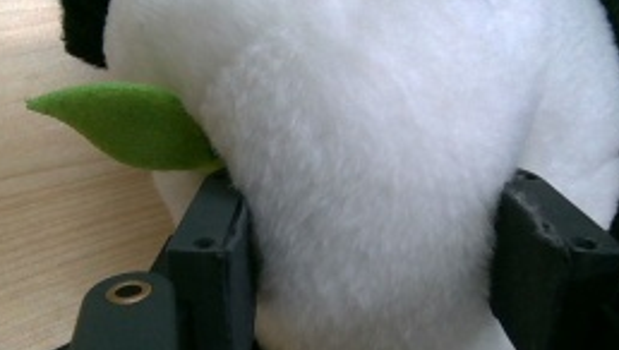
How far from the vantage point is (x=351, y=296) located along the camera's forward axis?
0.103 meters

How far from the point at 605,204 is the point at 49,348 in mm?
141

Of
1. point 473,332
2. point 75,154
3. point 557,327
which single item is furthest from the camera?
point 75,154

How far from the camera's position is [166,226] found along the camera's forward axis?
0.551 ft

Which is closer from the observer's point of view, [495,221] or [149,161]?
[495,221]

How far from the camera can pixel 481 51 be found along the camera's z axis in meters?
0.103

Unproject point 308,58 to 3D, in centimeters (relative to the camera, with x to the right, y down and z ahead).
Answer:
(0.0, -2.2, 9.9)

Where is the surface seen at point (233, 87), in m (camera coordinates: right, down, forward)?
(-0.013, -0.015, 0.091)

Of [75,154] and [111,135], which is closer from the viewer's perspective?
[111,135]

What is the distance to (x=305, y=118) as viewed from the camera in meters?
0.091

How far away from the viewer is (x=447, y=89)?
0.326 feet

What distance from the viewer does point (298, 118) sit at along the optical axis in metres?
0.090

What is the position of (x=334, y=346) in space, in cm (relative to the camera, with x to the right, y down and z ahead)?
(0.5, 3.5, 10.6)

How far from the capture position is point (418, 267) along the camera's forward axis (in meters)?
0.102

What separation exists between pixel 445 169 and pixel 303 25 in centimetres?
3.9

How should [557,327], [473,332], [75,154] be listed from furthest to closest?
1. [75,154]
2. [473,332]
3. [557,327]

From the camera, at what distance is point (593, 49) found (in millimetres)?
116

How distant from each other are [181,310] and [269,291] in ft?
0.093

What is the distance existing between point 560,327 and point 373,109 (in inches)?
1.90

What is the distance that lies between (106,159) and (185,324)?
0.118 meters

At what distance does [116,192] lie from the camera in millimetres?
169

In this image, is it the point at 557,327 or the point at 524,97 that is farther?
the point at 524,97
